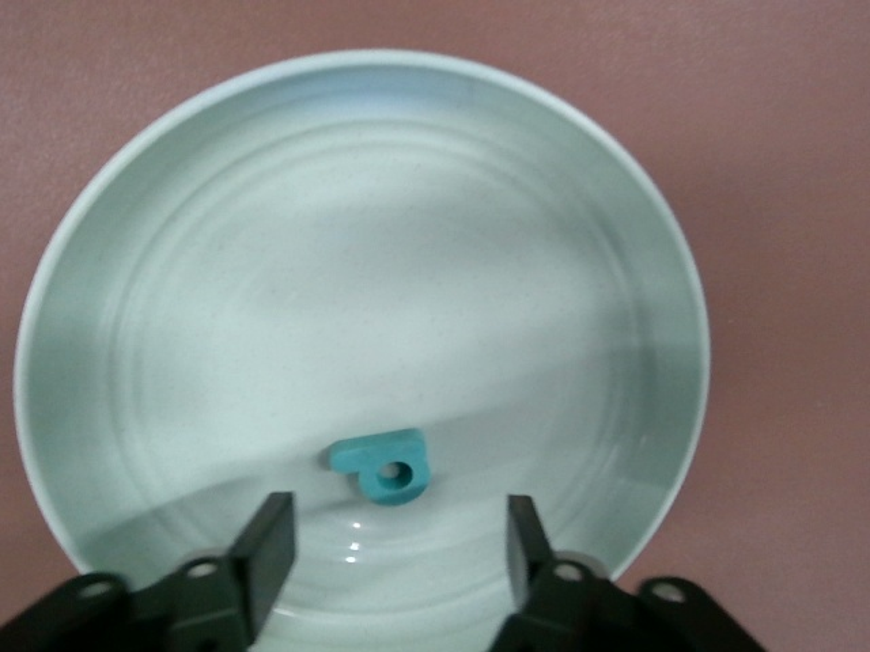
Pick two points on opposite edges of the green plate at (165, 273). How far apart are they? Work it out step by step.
Real size ≈ 19.2 cm
Edge pixels: (16, 351), (708, 351)
Size in the image = 708 − 16 = 692 px
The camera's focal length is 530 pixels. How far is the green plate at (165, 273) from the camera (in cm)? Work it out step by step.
Distance from the camera = focal length × real size ÷ size in the image = 530 × 19.2 ÷ 692 = 14.7 cm
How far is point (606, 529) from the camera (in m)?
0.187
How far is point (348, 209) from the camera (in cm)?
15.6
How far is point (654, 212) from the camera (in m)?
0.150
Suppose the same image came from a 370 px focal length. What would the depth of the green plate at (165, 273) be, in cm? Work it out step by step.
Distance from the camera = focal length × real size ÷ size in the image = 370 × 19.2 ÷ 692 = 10.3 cm
